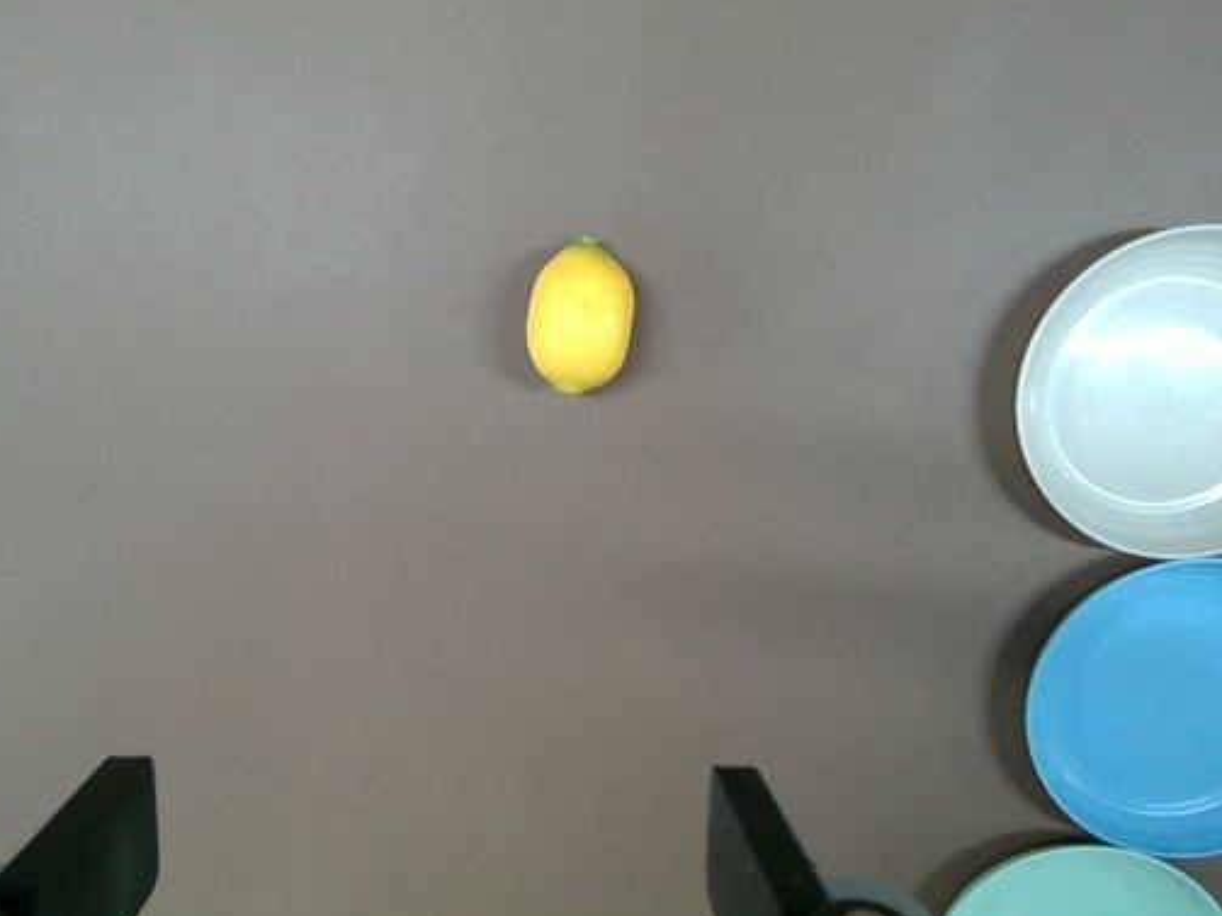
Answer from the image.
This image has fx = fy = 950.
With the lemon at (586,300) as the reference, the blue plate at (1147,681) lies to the right in the picture.
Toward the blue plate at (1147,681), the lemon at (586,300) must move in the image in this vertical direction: down.
